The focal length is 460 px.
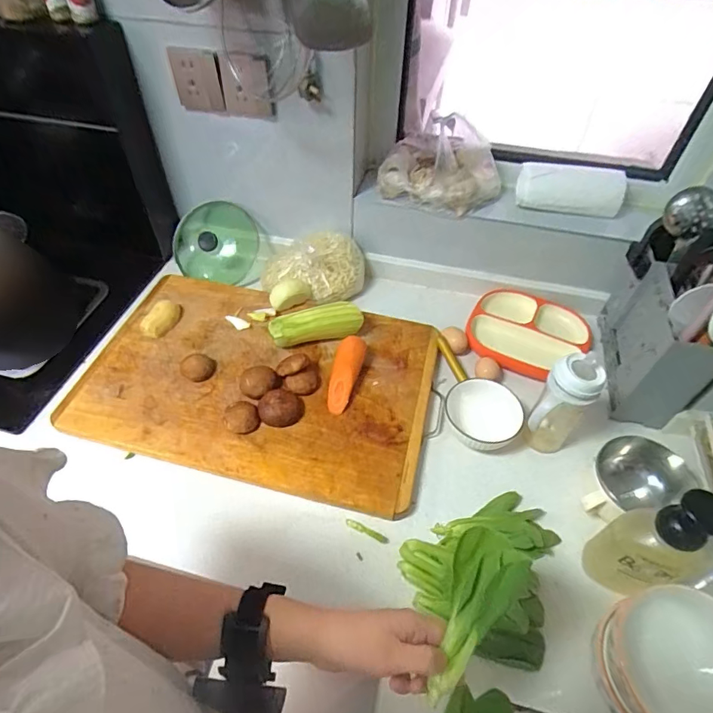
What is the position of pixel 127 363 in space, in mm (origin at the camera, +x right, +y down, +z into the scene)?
(-391, 13, 776)

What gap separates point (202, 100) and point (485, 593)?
3.026ft

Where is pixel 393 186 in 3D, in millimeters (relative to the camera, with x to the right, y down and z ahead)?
(68, -309, 849)

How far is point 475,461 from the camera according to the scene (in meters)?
0.70

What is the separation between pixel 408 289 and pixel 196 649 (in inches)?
29.51

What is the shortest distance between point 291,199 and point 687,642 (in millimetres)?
1181

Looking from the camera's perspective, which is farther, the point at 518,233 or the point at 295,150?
the point at 295,150

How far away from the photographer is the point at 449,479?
67.5 cm

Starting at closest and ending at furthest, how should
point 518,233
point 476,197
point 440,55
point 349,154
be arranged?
point 476,197, point 518,233, point 349,154, point 440,55

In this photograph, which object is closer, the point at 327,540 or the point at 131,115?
the point at 327,540

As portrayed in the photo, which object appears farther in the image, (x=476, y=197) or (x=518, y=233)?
(x=518, y=233)

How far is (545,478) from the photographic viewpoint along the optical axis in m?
0.68

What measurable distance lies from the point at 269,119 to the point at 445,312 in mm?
508

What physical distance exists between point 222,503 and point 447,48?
6.676 feet

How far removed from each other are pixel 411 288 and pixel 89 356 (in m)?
0.62

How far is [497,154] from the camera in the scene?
935mm

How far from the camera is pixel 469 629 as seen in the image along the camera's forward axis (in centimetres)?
37.8

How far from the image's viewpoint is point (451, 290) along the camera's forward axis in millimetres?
945

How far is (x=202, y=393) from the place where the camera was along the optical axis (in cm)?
72.6

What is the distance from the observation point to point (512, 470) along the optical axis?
676mm

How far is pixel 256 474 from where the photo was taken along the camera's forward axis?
63.7cm

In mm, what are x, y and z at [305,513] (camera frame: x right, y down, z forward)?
(-70, 215, 620)

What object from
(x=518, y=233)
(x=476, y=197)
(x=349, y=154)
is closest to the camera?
(x=476, y=197)
